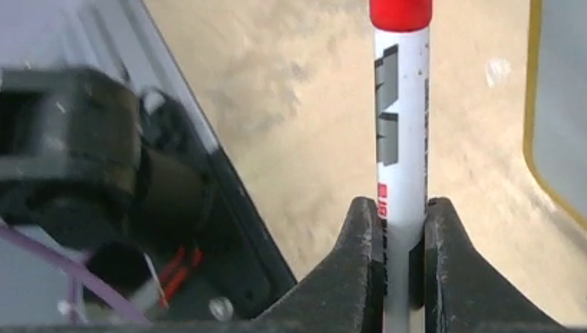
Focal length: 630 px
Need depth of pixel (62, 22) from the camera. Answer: 65.1 centimetres
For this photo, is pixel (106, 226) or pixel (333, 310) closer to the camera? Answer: Pixel (333, 310)
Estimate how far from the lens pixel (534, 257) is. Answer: 31.8 centimetres
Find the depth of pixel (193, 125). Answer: 49.8 centimetres
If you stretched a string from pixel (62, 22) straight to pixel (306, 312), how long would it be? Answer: 62.6 centimetres
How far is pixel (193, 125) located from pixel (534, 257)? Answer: 28.3 centimetres
